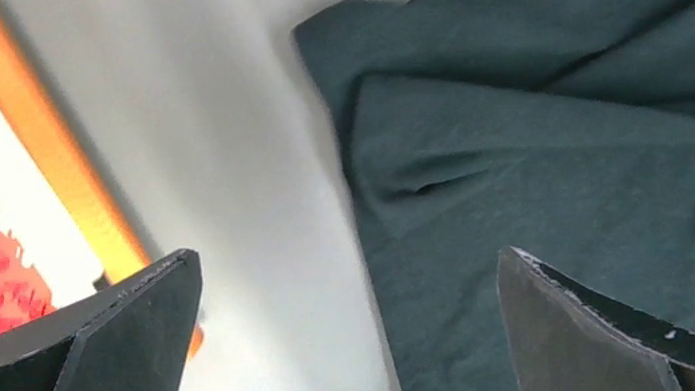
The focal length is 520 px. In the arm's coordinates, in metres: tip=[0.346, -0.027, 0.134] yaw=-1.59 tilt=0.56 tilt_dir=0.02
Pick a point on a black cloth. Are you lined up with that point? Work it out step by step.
Black cloth: pixel (560, 105)
Spot straight below the gripper: (353, 174)
Error right in the picture ≈ 0.086 m
Error up in the picture ≈ 0.032 m
Picture right, in the arm's axes = (cos(yaw), sin(yaw)) = (cos(-1.59), sin(-1.59)) = (-0.019, -1.000)
Picture up, in the arm's axes = (-sin(yaw), cos(yaw)) = (1.000, -0.019)
Move = error right × picture right + error up × picture up = 0.086 × (-0.019, -1.000) + 0.032 × (1.000, -0.019) = (0.030, -0.087) m
Goal = tip + move = (0.346, -0.027) + (0.030, -0.087) = (0.376, -0.114) m
Length of the move = √(0.030² + (-0.087)²) = 0.092 m
Lined up (within 0.02 m)? 0.092 ≥ 0.02, so no
